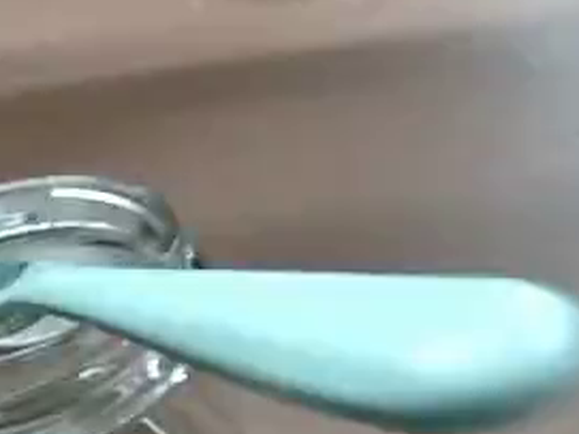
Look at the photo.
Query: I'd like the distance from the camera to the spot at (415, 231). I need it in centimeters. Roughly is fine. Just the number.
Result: 30
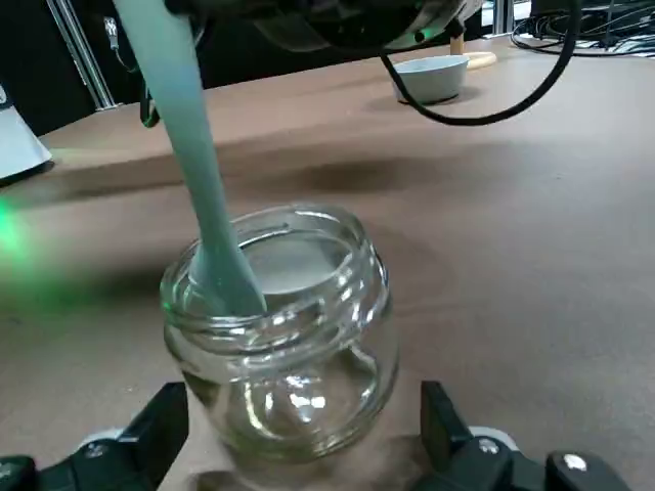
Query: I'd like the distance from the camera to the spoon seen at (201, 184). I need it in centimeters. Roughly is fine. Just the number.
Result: 12
